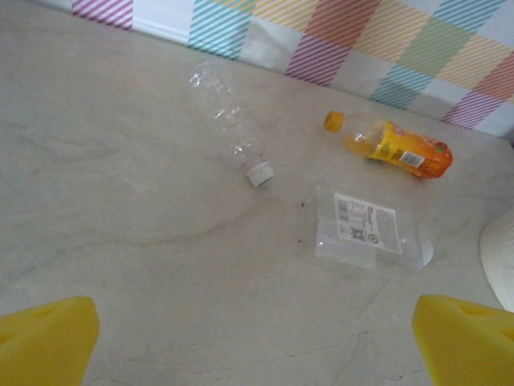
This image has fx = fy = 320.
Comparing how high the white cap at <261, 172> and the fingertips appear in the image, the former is higher.
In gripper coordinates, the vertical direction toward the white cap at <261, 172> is down.
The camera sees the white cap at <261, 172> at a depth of 38.4 cm.
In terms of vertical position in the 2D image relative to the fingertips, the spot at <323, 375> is further down.
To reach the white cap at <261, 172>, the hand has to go right.
